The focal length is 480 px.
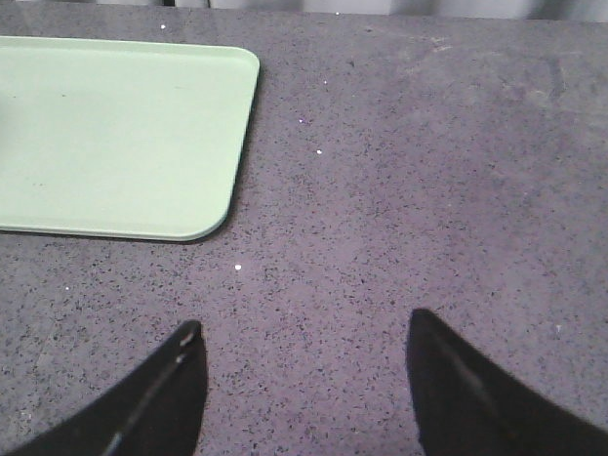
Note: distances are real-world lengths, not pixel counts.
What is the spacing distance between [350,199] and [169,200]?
0.152 metres

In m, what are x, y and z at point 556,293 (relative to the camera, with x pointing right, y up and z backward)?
(0.182, -0.047, -0.351)

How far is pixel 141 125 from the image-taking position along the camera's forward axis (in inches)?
18.14

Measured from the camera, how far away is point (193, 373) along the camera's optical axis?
98 mm

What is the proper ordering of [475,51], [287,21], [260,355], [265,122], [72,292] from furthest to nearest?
[287,21] → [475,51] → [265,122] → [72,292] → [260,355]

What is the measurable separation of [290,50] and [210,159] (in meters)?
0.198

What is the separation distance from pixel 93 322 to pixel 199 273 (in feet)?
0.256

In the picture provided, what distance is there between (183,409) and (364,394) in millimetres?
230

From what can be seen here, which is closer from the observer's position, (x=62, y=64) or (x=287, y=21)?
(x=62, y=64)

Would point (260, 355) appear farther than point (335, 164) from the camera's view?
No

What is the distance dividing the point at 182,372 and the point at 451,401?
0.049 meters

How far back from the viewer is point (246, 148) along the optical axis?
445mm

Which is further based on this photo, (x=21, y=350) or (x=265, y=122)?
(x=265, y=122)

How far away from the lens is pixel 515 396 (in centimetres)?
7.7

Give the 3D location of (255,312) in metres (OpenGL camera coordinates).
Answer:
(-0.034, -0.060, -0.338)

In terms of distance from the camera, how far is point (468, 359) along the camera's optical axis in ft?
0.291

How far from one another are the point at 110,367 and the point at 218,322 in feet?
0.238

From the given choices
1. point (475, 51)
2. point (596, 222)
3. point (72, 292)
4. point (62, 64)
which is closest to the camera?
point (72, 292)

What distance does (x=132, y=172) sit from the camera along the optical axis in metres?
0.421

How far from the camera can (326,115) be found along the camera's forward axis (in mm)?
477

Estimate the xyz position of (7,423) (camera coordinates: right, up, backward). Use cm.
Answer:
(-17.7, -11.7, -29.0)

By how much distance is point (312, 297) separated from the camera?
1.138ft

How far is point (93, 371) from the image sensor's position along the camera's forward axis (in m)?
0.311
